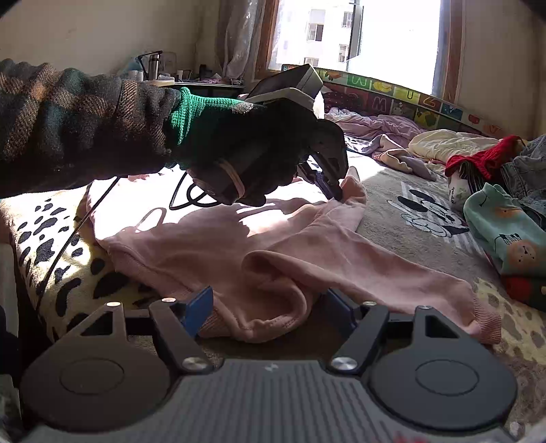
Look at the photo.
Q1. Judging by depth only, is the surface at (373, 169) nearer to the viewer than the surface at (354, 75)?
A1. Yes

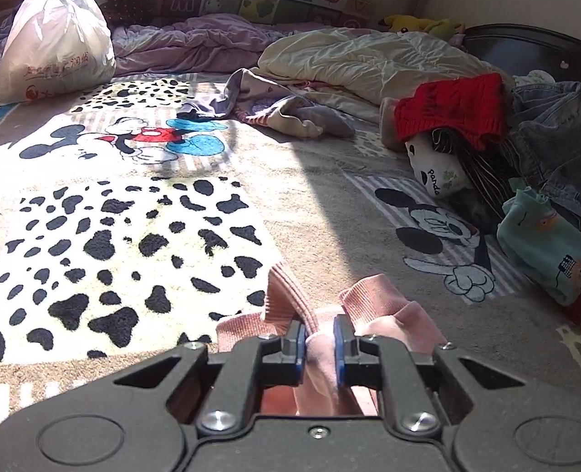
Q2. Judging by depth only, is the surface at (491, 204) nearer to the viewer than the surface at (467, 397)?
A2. No

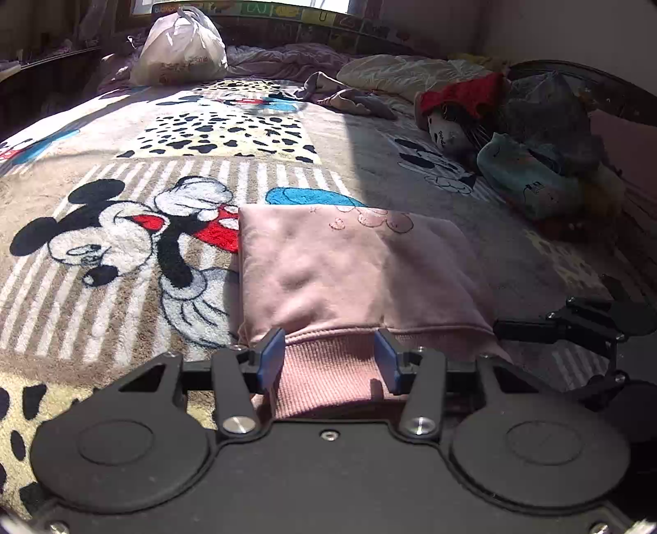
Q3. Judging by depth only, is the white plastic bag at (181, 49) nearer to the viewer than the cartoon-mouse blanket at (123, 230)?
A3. No

